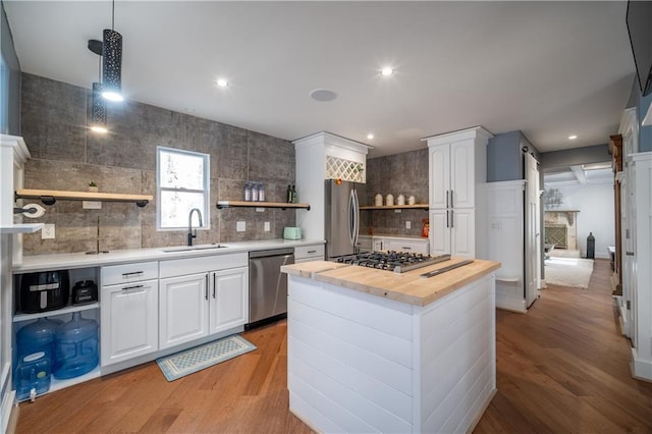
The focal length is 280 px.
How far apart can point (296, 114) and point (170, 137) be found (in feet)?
4.79

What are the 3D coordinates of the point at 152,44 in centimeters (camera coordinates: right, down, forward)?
(-123, -122, 199)

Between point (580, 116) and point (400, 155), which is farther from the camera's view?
point (400, 155)

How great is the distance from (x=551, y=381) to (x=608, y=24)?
2.57 meters

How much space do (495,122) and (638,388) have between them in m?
2.88

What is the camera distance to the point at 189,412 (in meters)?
1.89

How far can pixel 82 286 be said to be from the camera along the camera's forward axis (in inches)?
88.4

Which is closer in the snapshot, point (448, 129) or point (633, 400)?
point (633, 400)

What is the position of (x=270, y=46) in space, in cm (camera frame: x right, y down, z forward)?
(-40, -123, 202)

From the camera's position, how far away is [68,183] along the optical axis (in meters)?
2.57

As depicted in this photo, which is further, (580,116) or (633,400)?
(580,116)

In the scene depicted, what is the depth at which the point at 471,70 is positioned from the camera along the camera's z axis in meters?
2.32

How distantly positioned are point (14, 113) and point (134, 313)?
1.80 meters

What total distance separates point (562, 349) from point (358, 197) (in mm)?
2950

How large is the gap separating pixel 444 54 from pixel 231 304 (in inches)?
119

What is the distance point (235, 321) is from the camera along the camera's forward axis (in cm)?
306

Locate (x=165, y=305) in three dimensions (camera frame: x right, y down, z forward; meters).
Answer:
(-1.45, 0.80, 2.55)

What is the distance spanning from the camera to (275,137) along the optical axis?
165 inches

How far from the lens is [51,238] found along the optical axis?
96.9 inches

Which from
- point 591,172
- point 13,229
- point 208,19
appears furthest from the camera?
point 591,172

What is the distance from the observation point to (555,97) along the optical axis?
2.83 metres

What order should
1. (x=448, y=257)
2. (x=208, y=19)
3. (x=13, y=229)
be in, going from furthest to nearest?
(x=448, y=257)
(x=208, y=19)
(x=13, y=229)

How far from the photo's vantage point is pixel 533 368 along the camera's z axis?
2.44 m
